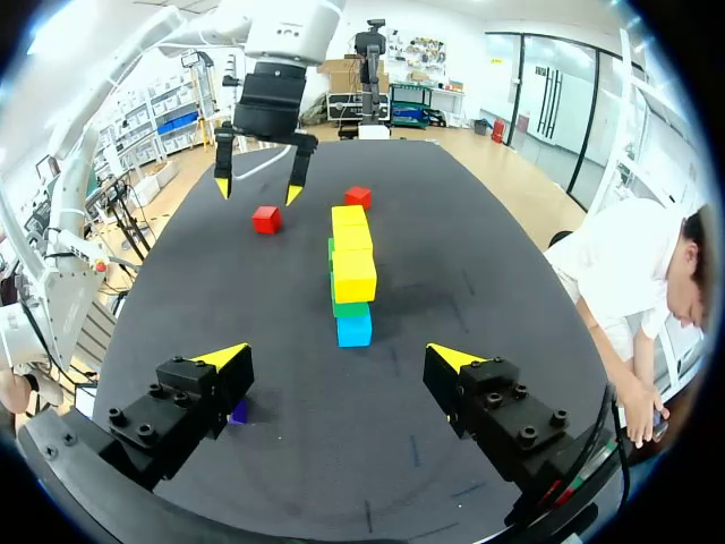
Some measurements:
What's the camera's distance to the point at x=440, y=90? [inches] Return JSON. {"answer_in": 117.5}
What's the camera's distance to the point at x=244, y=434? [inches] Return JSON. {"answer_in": 6.1}
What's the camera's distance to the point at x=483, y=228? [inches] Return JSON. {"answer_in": 13.4}
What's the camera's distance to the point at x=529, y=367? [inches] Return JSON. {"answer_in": 7.2}
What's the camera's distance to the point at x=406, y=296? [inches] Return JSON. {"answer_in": 10.2}
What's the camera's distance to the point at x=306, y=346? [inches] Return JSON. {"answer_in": 8.7}
